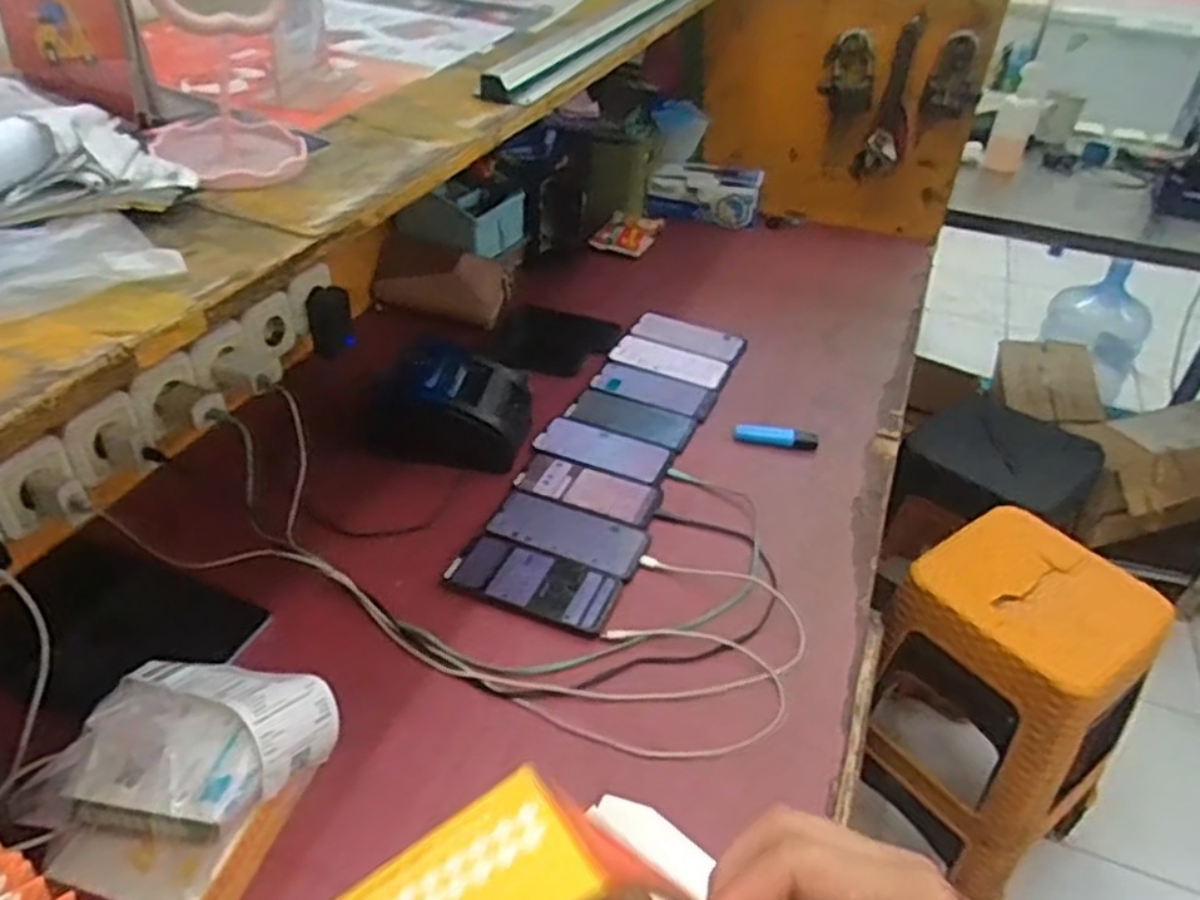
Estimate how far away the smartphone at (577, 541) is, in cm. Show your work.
Opposite edges: (499, 508), (640, 558)
True span parallel to the image plane ≈ 16.0 cm
Span in the image = √((640 − 499)² + (558 − 508)²) = 150 px
Focal length ≈ 840 px
Depth = focal length × true span ÷ span in the image = 840 × 16.0 ÷ 150 = 89.6 cm
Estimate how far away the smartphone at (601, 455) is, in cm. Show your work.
Opposite edges: (541, 432), (667, 470)
True span parallel to the image plane ≈ 16.1 cm
Span in the image = √((667 − 541)² + (470 − 432)²) = 132 px
Depth = focal length × true span ÷ span in the image = 840 × 16.1 ÷ 132 = 102.5 cm
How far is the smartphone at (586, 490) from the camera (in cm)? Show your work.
Opposite edges: (520, 471), (656, 510)
True span parallel to the image plane ≈ 16.2 cm
Span in the image = √((656 − 520)² + (510 − 471)²) = 141 px
Depth = focal length × true span ÷ span in the image = 840 × 16.2 ÷ 141 = 96.5 cm
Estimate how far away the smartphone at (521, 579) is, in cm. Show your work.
Opposite edges: (456, 558), (611, 610)
True span parallel to the image plane ≈ 16.4 cm
Span in the image = √((611 − 456)² + (610 − 558)²) = 163 px
Depth = focal length × true span ÷ span in the image = 840 × 16.4 ÷ 163 = 84.5 cm
